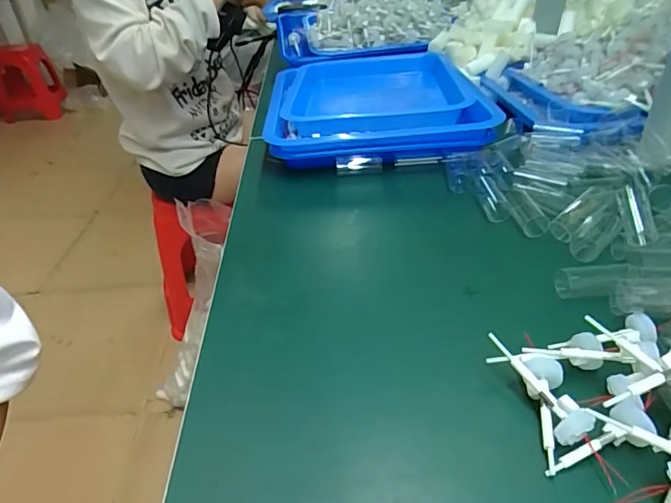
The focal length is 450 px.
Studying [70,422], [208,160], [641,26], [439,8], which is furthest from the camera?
[70,422]

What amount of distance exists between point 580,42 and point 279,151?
1.397 ft

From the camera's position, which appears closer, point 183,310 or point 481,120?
point 481,120

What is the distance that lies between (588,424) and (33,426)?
1.323 meters

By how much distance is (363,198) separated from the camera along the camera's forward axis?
18.34 inches

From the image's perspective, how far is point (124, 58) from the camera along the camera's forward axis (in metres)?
0.787

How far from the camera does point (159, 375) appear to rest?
1.231 m

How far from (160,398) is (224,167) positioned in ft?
2.038

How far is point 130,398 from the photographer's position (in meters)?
1.193

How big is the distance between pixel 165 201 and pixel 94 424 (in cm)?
58.6

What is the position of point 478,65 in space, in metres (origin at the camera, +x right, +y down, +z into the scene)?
(0.215, -0.280, 0.684)

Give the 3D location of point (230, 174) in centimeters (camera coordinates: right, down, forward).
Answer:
(-23.7, -17.5, 103.2)

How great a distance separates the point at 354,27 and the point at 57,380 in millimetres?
1203

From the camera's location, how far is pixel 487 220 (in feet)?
1.338

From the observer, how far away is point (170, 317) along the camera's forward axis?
1354mm

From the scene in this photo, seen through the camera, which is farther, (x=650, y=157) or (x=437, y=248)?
(x=650, y=157)

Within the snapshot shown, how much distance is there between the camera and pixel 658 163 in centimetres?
44.8

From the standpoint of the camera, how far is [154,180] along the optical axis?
109.1 cm

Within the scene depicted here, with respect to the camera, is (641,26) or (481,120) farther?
(641,26)

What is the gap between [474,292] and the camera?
0.334m

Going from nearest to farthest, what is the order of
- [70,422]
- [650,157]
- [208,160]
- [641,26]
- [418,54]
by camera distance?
[650,157] → [641,26] → [418,54] → [208,160] → [70,422]

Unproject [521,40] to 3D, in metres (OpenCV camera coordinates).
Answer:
(0.284, -0.322, 0.694)

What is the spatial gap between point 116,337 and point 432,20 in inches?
48.75
